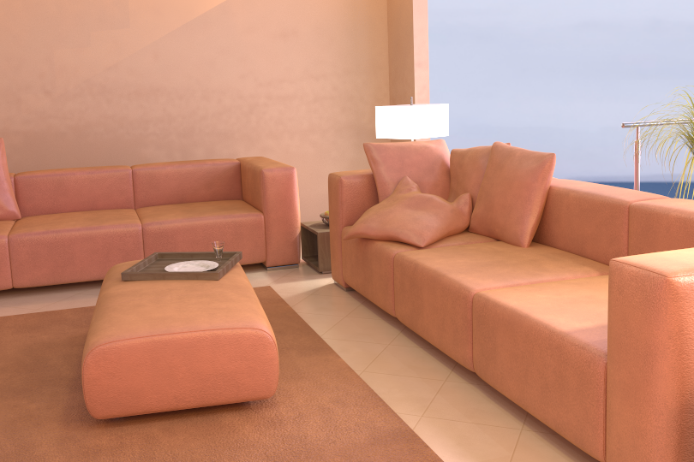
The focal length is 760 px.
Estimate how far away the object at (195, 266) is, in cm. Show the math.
Edges: (165, 267), (218, 265)
Actual size ≈ 24.1 cm
Apparent size = √((218 - 165)² + (267 - 265)²) = 53 px
Depth = focal length × actual size / apparent size = 760 × 24.1 / 53 = 345.6 cm
